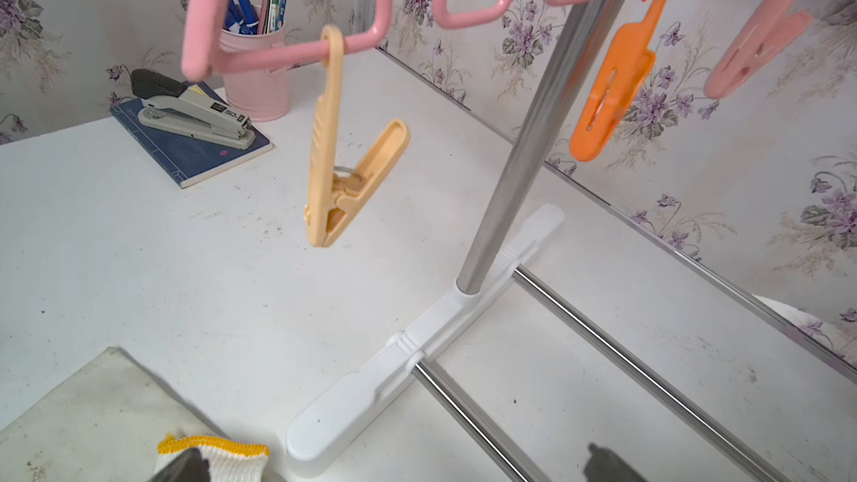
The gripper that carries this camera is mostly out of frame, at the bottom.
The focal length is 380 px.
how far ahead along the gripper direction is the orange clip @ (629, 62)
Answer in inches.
5.6 in
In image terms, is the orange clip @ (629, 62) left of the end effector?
no
